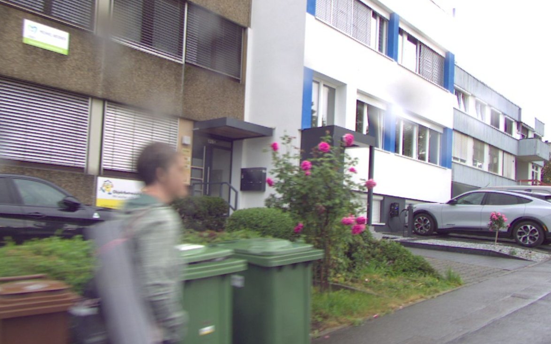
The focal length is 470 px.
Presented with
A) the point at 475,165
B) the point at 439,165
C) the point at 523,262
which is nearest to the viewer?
the point at 523,262

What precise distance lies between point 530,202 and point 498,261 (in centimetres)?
462

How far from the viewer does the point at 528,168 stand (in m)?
44.5

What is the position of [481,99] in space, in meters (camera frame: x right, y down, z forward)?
(14.26, -4.79, 35.16)

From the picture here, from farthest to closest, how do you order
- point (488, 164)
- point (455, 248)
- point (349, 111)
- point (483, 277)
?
point (488, 164)
point (349, 111)
point (455, 248)
point (483, 277)

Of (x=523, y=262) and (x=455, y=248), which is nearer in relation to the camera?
(x=523, y=262)

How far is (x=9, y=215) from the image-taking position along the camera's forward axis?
638cm

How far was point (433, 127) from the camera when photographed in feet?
71.0

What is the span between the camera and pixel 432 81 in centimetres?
1985

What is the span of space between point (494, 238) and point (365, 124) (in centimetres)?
522

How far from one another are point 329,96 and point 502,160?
27362 millimetres

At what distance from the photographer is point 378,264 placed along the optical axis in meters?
8.27

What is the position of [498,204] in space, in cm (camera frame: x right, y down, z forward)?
(651, 95, 1477)

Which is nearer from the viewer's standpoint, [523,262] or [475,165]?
[523,262]

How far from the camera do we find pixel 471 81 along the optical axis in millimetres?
33041

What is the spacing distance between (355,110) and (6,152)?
33.9 feet

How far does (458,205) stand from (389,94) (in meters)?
4.34

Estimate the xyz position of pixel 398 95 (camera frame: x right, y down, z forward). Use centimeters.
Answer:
(434, -263, 1760)

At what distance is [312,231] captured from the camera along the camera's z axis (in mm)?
6315

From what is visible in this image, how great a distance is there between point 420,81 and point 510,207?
250 inches

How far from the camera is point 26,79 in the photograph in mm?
9455

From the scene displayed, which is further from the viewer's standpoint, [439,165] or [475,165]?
[475,165]

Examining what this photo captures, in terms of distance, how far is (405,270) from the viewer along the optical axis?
804 centimetres
